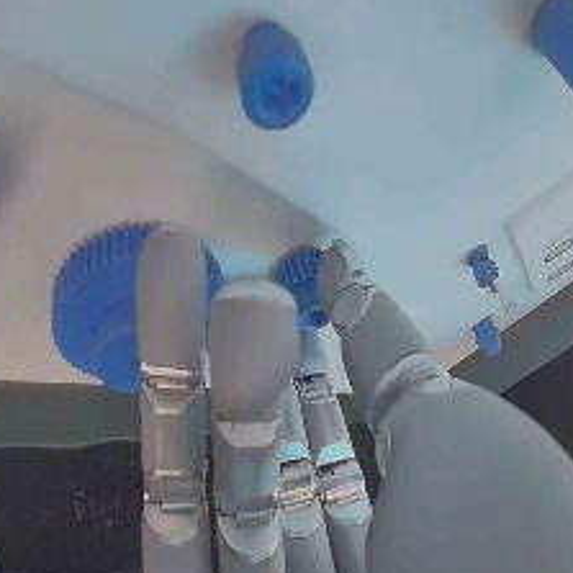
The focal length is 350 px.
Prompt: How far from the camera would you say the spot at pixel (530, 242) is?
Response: 0.16 m

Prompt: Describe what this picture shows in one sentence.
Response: A grey robotic hand reaches over a pale surface with blue toothed gears and other blue parts on it.

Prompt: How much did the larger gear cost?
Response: I can't tell its price from the photo.

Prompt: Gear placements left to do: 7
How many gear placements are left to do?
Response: 7 gear placements

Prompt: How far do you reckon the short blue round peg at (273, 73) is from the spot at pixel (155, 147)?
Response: 0.04 m

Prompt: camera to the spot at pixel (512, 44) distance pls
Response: 0.07 m

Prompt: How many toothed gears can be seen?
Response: Two

